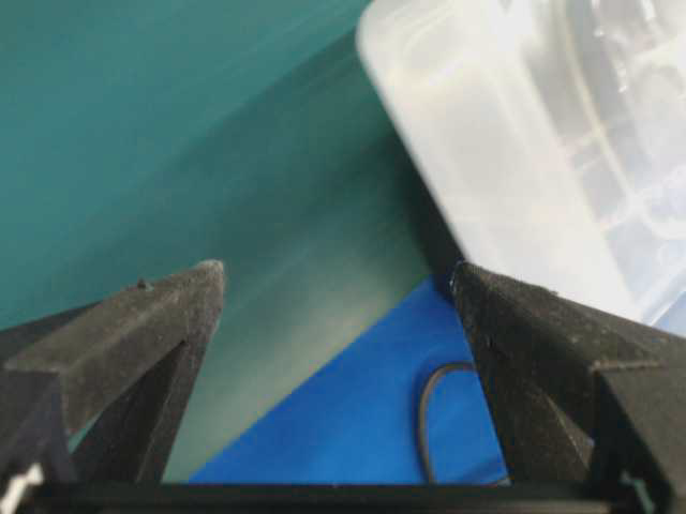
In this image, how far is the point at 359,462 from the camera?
291 mm

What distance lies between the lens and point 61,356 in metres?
0.099

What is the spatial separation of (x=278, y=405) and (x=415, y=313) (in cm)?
7.3

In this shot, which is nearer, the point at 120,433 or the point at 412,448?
the point at 120,433

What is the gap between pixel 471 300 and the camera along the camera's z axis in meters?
0.150

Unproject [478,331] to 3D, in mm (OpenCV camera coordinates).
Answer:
(32, 17, 147)

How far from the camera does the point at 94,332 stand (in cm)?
10.9

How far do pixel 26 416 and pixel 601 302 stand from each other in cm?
19.3

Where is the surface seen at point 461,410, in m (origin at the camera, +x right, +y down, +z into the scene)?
(0.057, 0.069, 0.299)

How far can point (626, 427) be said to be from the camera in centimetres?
8.7

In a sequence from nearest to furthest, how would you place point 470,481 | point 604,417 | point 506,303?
point 604,417 < point 506,303 < point 470,481

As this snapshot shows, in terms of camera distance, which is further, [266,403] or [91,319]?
[266,403]

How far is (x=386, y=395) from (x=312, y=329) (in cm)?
4.4

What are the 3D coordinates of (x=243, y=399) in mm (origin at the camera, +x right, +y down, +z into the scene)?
(-36, 61, 284)

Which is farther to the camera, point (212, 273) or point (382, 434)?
point (382, 434)

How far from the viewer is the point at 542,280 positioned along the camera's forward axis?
22.4cm

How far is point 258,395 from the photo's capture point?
0.940ft

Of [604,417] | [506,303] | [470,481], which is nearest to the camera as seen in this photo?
[604,417]

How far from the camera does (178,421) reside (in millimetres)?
139

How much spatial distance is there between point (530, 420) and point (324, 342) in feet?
0.561

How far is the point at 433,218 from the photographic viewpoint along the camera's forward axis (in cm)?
31.1

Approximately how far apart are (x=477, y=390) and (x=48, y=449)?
239 mm

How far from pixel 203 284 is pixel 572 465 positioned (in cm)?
8.2
